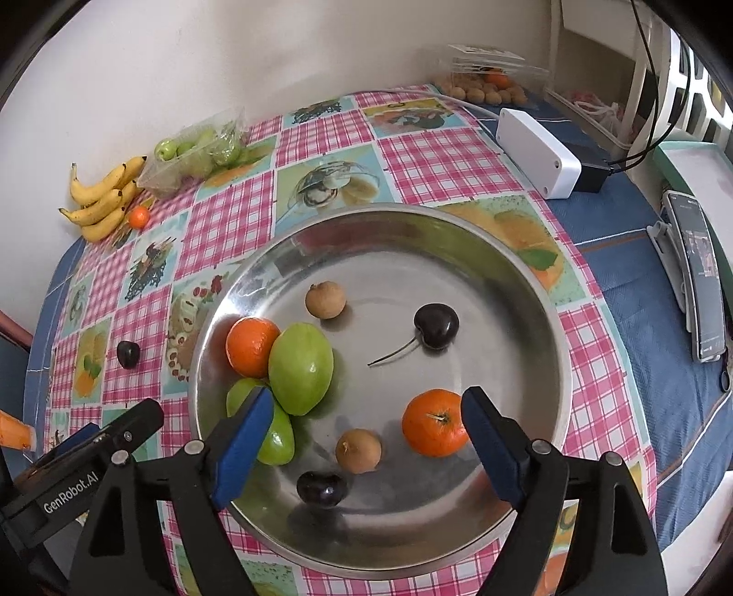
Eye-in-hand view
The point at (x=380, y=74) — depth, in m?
Approximately 0.343 metres.

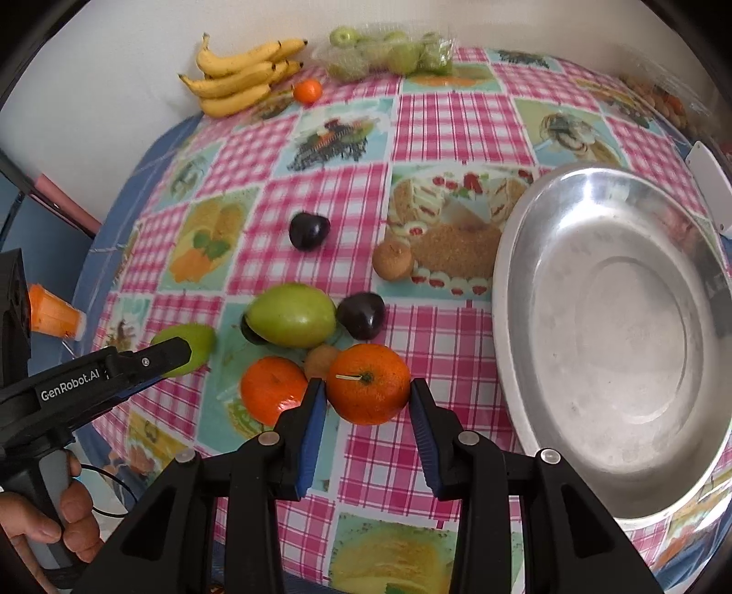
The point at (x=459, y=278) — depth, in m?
Approximately 0.164 metres.

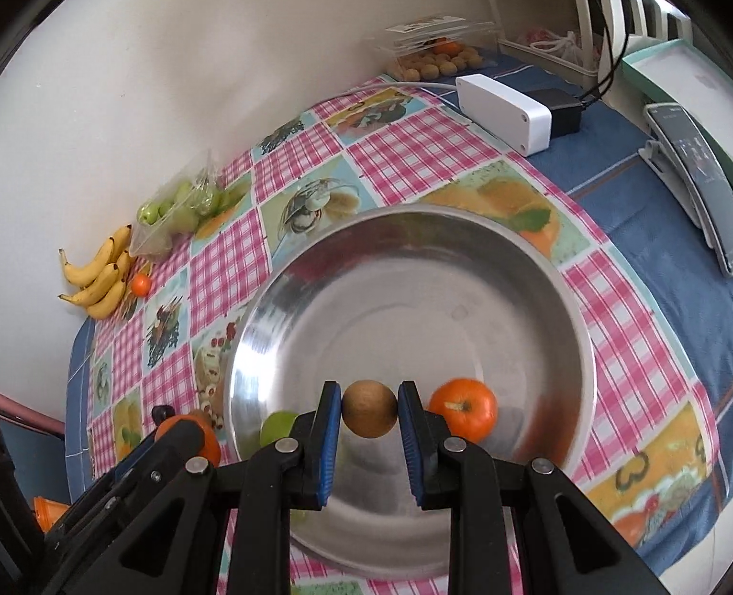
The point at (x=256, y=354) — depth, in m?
Approximately 0.209 metres.

